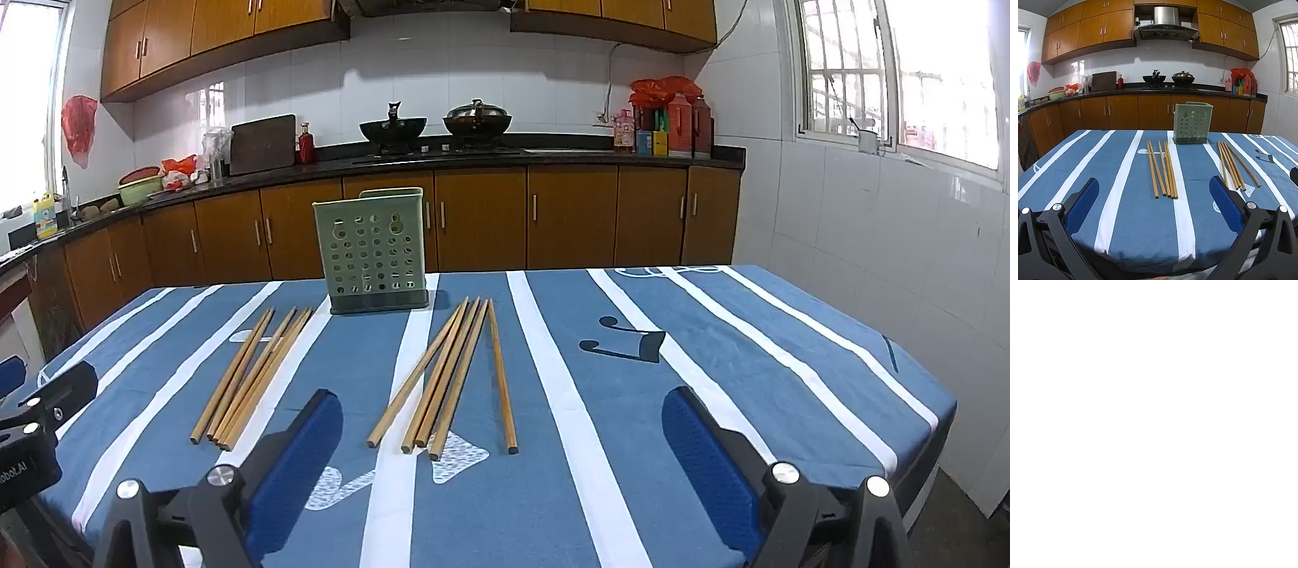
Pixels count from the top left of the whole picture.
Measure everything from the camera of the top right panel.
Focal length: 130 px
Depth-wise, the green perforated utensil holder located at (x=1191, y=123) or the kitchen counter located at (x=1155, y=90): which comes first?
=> green perforated utensil holder
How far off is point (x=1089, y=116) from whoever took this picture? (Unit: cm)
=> 154.2
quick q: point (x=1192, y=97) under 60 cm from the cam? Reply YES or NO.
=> NO.
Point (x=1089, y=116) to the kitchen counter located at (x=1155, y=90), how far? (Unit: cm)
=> 89.0
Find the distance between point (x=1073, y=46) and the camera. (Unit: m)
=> 1.292
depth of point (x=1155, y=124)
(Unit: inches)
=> 64.6
